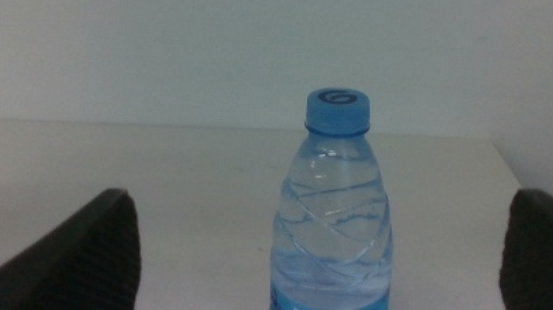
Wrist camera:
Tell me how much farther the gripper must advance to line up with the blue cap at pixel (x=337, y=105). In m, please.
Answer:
Roughly 0.174 metres ahead of the tips.
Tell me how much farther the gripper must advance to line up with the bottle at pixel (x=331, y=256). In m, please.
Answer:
Roughly 0.148 metres ahead of the tips.
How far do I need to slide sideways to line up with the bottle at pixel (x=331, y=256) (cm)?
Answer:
Best guess: 1.3 centimetres right.
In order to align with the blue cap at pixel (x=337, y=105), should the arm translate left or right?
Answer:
Right for the blue cap at pixel (x=337, y=105).
